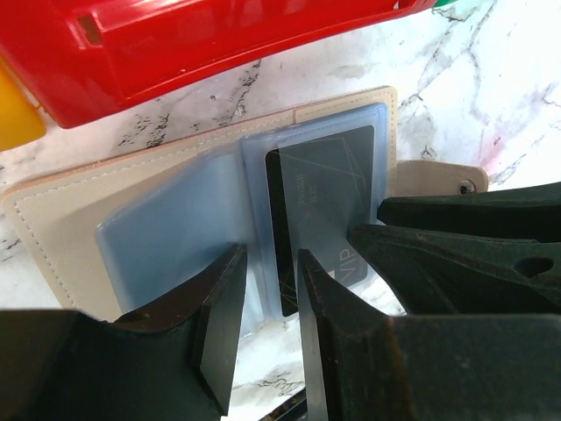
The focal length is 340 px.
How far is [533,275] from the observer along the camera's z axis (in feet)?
0.331

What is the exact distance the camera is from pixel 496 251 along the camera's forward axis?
11.2 cm

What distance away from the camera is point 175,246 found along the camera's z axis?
0.423 ft

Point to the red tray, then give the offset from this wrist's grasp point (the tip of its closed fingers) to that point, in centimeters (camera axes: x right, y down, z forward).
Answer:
(219, 35), offset (-0.8, -6.0, -7.1)

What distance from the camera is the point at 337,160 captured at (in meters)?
0.147

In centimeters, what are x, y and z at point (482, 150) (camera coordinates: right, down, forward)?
(13.1, -4.2, 22.3)

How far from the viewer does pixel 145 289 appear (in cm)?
12.2

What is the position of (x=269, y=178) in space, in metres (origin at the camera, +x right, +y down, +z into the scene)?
(-0.005, -0.014, 0.135)

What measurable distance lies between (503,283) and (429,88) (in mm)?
110

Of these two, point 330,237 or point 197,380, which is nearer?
point 197,380

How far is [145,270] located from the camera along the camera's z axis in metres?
0.120

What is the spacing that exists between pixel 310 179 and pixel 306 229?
23mm

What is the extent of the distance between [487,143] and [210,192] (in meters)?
0.190

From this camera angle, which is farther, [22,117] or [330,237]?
[330,237]

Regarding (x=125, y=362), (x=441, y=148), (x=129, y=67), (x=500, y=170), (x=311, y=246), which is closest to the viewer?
(x=125, y=362)

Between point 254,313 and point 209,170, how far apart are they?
76mm

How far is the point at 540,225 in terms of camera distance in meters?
0.125

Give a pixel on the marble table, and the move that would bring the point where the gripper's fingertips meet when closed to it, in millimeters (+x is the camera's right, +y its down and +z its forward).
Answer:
[491, 79], offset (129, -98, 50)

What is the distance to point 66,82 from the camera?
2.48 inches
